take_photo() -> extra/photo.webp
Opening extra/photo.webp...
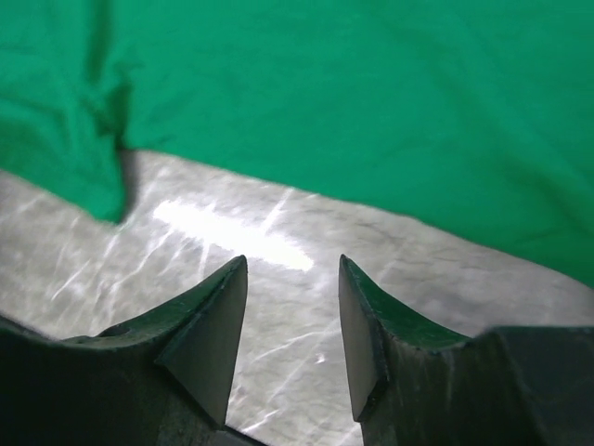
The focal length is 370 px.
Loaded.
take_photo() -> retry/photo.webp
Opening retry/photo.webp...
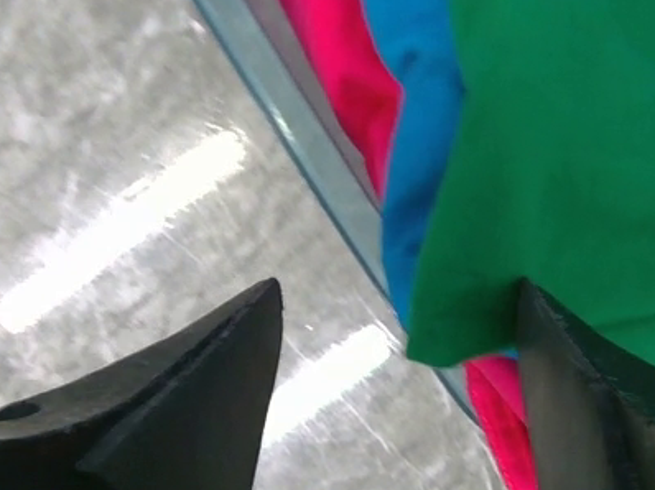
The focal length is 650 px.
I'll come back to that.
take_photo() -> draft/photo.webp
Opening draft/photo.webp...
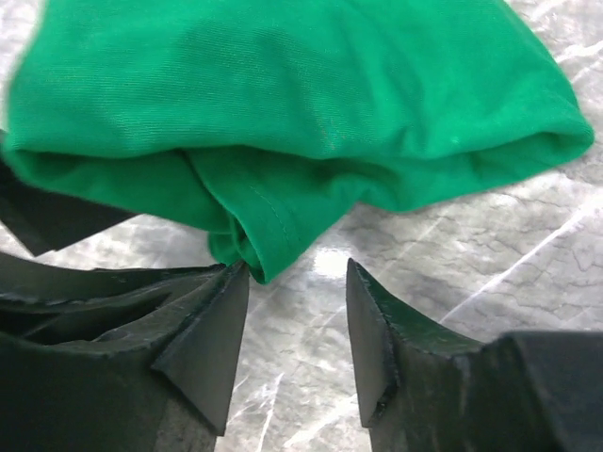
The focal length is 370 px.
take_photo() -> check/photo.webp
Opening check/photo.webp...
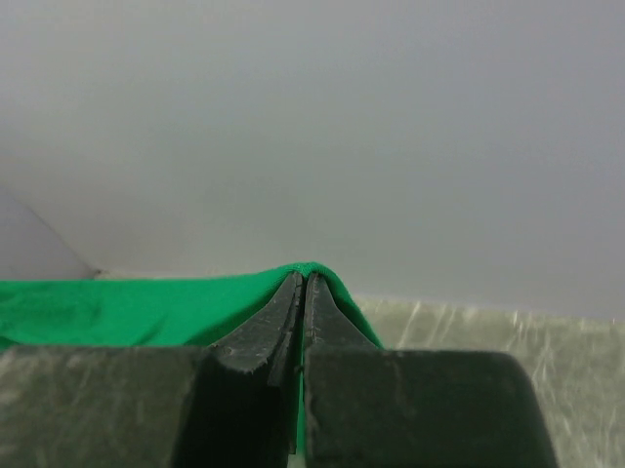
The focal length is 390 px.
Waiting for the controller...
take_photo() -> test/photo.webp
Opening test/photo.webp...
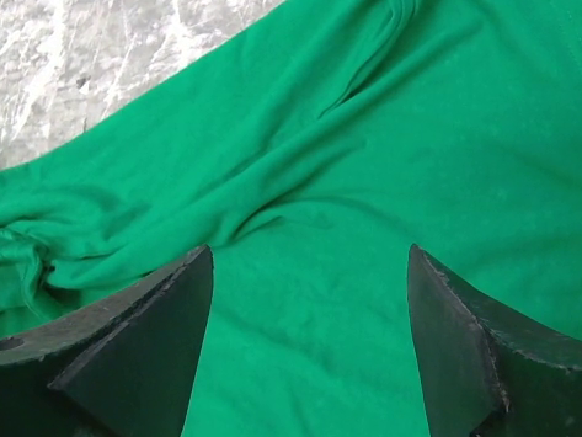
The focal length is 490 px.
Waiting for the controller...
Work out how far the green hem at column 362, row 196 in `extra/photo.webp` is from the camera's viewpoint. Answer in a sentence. The green hem at column 362, row 196 in `extra/photo.webp` sits about 21.4 centimeters away.
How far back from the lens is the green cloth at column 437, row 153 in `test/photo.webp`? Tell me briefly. Estimated at 26.9 centimeters.
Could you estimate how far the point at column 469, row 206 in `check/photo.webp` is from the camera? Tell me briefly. Depth: 51.3 centimeters.
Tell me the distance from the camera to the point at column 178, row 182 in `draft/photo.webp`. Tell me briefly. Roughly 13.3 centimeters from the viewpoint.
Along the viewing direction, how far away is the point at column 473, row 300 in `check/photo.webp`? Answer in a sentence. The point at column 473, row 300 in `check/photo.webp` sits about 66.5 centimeters away.
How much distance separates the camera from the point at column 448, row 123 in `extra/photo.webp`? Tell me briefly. 19.8 centimeters, roughly.
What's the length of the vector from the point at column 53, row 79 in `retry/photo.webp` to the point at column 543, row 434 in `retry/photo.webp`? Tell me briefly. That's roughly 25.8 centimeters.
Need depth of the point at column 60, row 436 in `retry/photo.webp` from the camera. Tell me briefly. Depth: 6.7 centimeters.
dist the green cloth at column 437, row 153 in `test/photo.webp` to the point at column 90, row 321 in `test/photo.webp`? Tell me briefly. That's roughly 22.1 centimeters.
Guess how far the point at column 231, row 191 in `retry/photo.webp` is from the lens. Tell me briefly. Somewhere near 28.9 centimeters.
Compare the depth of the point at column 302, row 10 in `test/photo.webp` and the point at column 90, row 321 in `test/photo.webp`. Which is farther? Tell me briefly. The point at column 302, row 10 in `test/photo.webp`.
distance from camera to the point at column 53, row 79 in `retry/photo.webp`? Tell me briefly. Close to 29.1 centimeters.
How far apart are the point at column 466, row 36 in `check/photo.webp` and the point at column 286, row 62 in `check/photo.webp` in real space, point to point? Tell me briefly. ~18.9 centimeters
